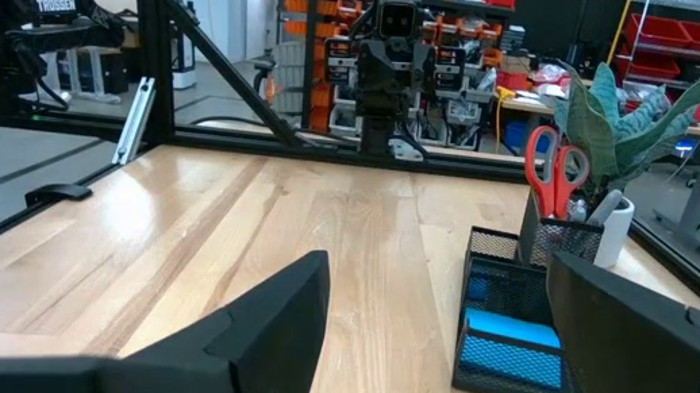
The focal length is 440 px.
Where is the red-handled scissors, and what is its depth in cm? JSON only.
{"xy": [564, 165], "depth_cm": 43.3}
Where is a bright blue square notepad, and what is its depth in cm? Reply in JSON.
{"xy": [531, 366], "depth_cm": 32.2}
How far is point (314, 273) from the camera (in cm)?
8.9
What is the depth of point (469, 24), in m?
2.161
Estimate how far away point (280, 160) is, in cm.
72.0
